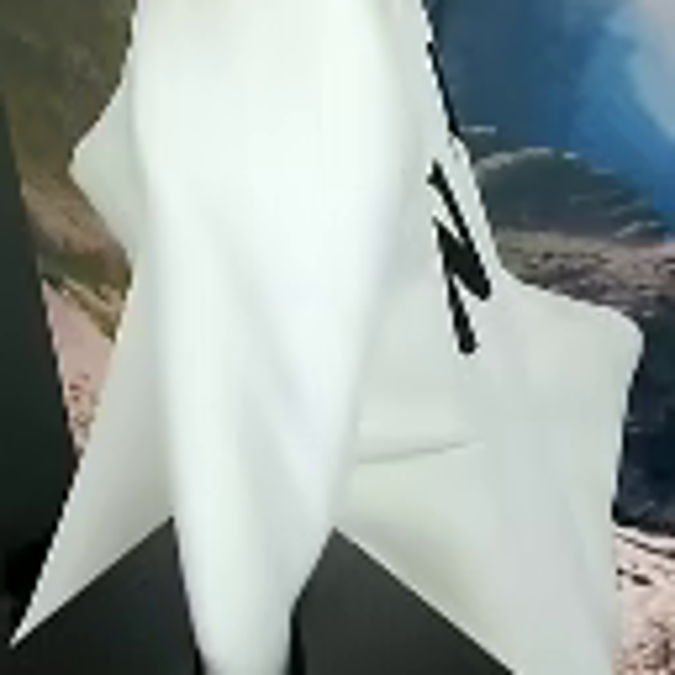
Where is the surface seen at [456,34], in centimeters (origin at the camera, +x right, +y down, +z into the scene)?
(7.2, -18.7, 76.4)

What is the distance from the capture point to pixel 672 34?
75.4 cm

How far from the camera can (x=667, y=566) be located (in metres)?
0.543

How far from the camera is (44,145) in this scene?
0.692m

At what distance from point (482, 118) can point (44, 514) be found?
1.151ft

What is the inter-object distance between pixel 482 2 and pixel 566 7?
0.051 m

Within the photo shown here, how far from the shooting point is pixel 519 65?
2.445ft

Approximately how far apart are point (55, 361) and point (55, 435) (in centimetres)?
4.5

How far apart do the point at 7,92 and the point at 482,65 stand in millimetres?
286

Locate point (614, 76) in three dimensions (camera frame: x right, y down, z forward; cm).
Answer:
(16.1, -15.3, 73.5)

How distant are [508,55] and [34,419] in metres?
0.370

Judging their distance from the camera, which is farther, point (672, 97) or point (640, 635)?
point (672, 97)

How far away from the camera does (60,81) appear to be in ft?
2.377

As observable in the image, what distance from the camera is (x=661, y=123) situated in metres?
0.711

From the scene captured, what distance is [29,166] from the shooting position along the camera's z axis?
26.82 inches

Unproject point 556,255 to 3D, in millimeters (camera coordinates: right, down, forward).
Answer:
(116, -43, 659)

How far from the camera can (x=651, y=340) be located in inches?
24.51

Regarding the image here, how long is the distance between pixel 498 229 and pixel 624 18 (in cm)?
18.5

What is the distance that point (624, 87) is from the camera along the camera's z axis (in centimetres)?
72.9

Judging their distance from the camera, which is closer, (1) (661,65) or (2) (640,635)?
(2) (640,635)
